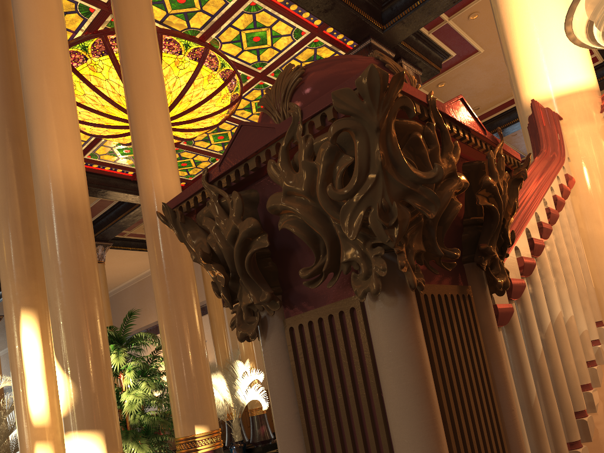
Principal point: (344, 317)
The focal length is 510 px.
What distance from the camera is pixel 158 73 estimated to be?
4505 mm

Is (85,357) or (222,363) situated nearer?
(85,357)

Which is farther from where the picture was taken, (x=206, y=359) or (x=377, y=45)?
(x=377, y=45)

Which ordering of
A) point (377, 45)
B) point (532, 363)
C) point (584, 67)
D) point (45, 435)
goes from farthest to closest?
point (377, 45), point (45, 435), point (584, 67), point (532, 363)

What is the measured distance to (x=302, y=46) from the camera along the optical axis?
7.71m

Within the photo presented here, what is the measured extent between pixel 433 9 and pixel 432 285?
775 centimetres

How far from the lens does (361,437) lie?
2.34 ft

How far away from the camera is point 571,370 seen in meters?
1.61

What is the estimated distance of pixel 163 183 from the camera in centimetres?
429

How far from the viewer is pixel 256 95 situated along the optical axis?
880cm

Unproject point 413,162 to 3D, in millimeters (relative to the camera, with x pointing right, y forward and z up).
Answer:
(87, 648, 196)

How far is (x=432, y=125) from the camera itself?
2.21 feet

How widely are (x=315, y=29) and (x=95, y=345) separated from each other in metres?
6.01

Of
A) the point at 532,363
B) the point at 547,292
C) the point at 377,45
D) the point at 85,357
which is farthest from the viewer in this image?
the point at 377,45

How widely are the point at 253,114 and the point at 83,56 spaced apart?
10.4 ft

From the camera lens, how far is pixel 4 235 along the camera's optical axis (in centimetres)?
410

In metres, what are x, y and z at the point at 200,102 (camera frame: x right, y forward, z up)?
(-2.23, 7.91, 3.33)

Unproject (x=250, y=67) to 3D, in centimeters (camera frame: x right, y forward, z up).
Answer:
(-149, 803, 392)

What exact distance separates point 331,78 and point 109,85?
305 inches

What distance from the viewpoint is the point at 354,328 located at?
72 cm

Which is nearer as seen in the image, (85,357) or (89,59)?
(85,357)

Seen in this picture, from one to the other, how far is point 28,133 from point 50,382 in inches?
73.6

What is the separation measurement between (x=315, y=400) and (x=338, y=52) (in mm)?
8520
